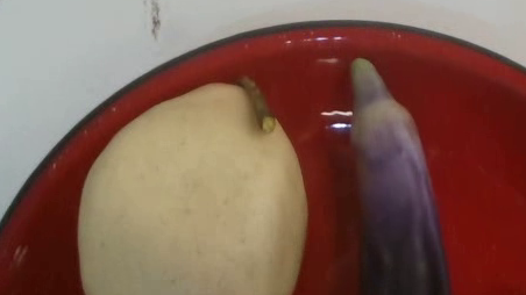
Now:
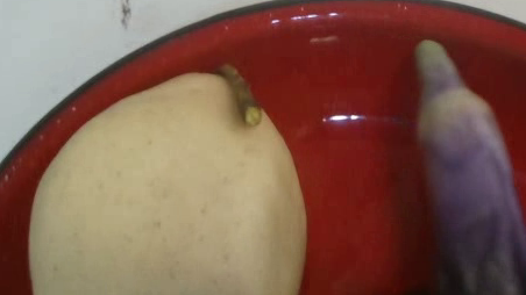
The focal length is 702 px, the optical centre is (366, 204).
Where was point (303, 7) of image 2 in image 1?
[312, 31]
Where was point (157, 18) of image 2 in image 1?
[183, 30]
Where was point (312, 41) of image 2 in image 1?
[318, 61]
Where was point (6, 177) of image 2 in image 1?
[54, 165]
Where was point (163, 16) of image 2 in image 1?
[188, 30]
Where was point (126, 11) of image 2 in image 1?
[156, 22]
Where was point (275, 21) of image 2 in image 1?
[288, 42]
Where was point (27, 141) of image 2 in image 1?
[73, 135]
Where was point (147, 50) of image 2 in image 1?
[178, 62]
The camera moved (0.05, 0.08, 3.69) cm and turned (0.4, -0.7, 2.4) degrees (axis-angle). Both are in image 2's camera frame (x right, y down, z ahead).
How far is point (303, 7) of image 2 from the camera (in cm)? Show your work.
Same point in image 1: (312, 31)
Lens distortion: small
With the camera's turn undone = (312, 31) rotated by (-0.4, 0.7, -2.4) degrees = (314, 39)
Shift in y = 39 - 7 = 32 px
Pixels from centre = 39 - 204 = -165 px
Depth = (focal length * move down - pixels from centre * move ahead) / shift = (702 * 0.08 - (-165) * 3.69) / 32 = (56.16 - (-608.85)) / 32 = 665.01 / 32 = 20.8 cm
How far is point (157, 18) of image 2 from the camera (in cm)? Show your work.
Same point in image 1: (183, 30)
Lens distortion: small
With the camera's turn undone = (183, 30) rotated by (-0.4, 0.7, -2.4) degrees = (185, 43)
Shift in x = 185 - 157 = 28 px
Pixels from centre = 185 - 366 = -181 px
Depth = (focal length * move right - pixels from centre * move ahead) / shift = (702 * 0.05 - (-181) * 3.69) / 28 = (35.1 - (-667.89)) / 28 = 702.99 / 28 = 25.1 cm
